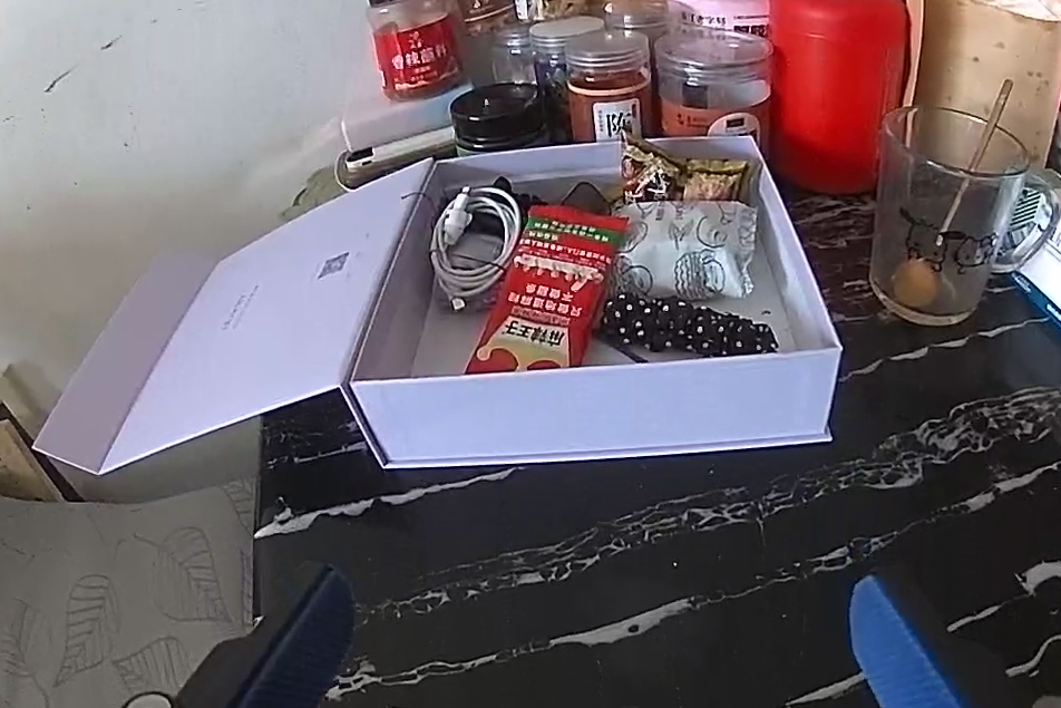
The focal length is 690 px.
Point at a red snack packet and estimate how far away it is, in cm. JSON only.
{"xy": [548, 303], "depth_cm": 37.1}
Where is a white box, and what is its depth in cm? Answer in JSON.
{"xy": [332, 303], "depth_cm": 35.3}
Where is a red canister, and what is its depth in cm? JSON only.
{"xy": [839, 37], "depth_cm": 40.6}
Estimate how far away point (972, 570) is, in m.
0.266
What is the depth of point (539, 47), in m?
0.480
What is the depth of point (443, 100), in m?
0.539
